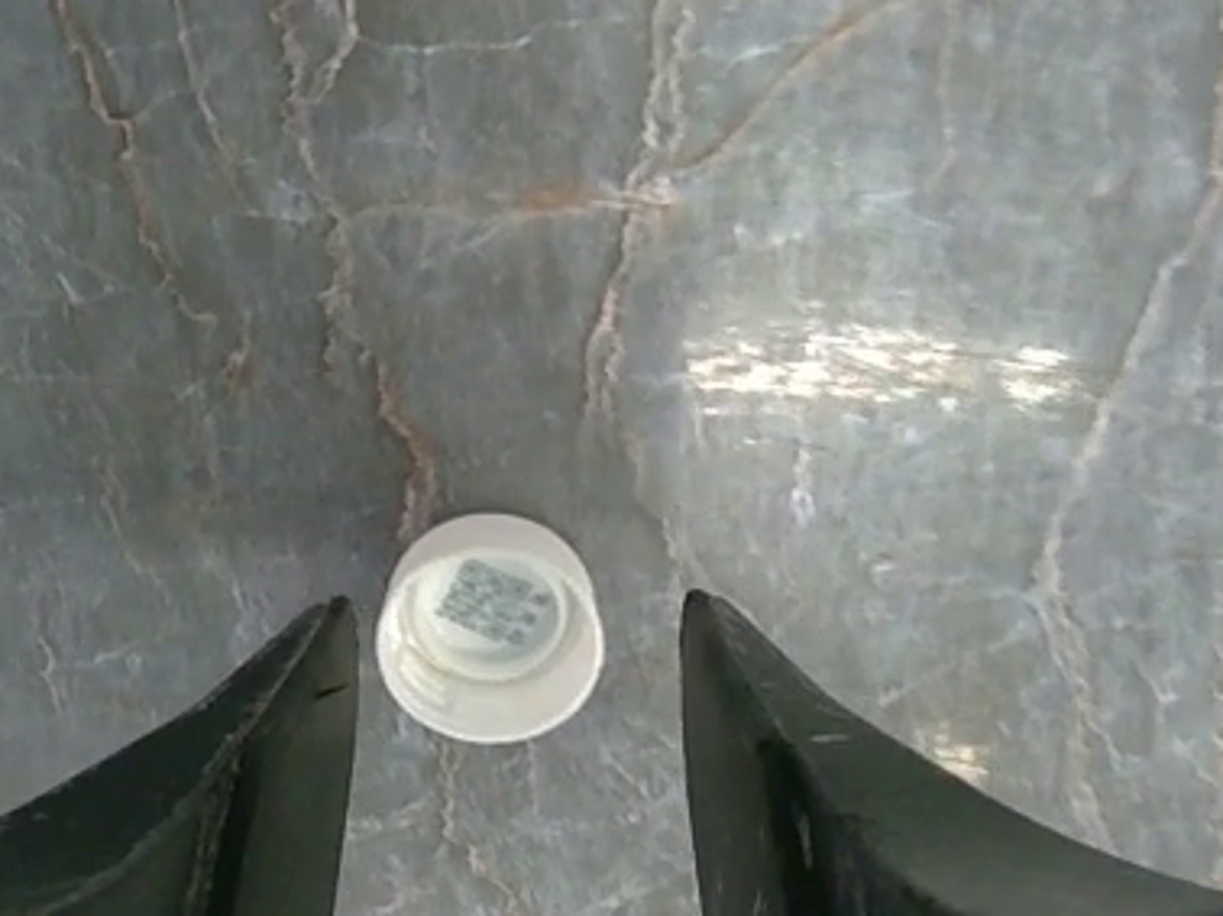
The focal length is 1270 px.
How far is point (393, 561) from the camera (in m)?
0.18
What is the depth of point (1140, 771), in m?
0.20
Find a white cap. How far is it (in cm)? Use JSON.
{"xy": [490, 623], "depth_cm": 18.4}
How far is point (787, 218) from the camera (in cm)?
16.2
